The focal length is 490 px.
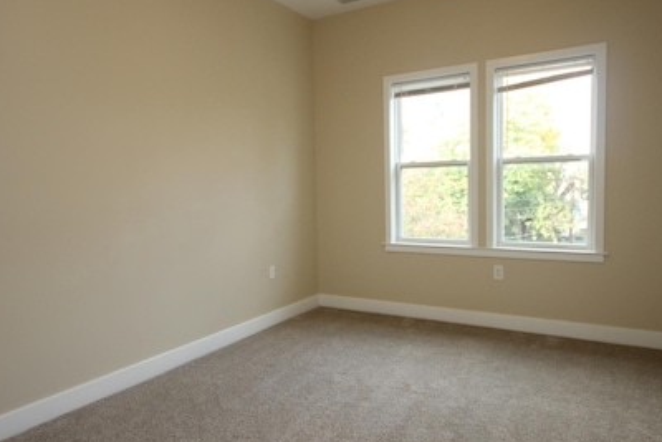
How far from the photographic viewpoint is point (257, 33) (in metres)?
4.01

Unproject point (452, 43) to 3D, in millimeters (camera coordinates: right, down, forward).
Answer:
(1005, -1483, 4107)

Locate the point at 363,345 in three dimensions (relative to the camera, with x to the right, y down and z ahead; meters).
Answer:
(0.23, 0.94, 3.74)

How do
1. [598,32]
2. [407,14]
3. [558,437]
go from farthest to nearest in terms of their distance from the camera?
[407,14]
[598,32]
[558,437]

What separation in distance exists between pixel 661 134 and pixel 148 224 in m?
3.51

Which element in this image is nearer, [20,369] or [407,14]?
[20,369]

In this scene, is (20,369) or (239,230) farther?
(239,230)

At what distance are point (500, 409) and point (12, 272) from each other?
8.60ft

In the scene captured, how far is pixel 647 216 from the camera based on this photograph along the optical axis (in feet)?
11.7

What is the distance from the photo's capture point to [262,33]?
407cm

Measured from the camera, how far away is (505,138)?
13.3 ft

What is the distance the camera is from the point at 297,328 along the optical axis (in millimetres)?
4173

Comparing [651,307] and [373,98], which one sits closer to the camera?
[651,307]

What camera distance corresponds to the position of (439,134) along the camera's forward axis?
14.2ft

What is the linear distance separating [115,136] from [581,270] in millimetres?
3435

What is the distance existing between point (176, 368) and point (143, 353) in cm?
29

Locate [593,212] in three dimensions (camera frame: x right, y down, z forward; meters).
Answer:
(1.93, -0.07, 3.76)

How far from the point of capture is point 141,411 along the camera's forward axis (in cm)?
261

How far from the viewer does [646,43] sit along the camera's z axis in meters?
3.46

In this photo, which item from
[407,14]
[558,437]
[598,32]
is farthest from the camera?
[407,14]

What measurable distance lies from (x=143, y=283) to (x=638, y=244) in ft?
11.2

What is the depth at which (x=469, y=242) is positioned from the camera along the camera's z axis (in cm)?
422

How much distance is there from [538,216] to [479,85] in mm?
1154
